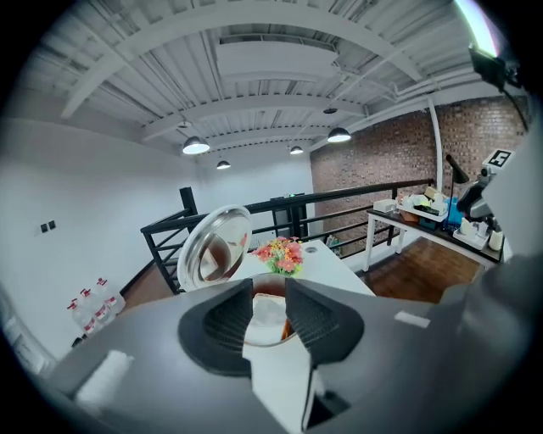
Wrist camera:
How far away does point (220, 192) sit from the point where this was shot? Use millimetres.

6085 mm

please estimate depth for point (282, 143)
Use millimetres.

5903 mm

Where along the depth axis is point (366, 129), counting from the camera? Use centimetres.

278.0 cm

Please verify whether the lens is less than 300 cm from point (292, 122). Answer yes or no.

no

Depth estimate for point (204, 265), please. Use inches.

5.5 in

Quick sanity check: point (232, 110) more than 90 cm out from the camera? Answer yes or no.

yes

